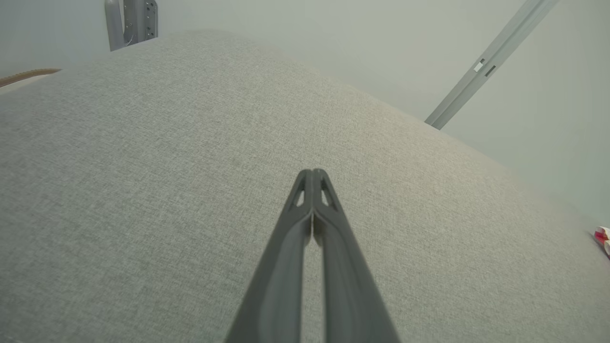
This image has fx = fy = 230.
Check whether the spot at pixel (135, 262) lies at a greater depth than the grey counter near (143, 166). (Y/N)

N

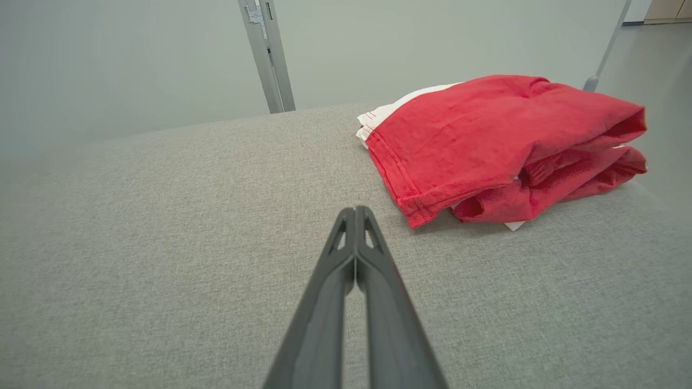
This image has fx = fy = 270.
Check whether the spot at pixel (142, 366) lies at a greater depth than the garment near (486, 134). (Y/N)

N

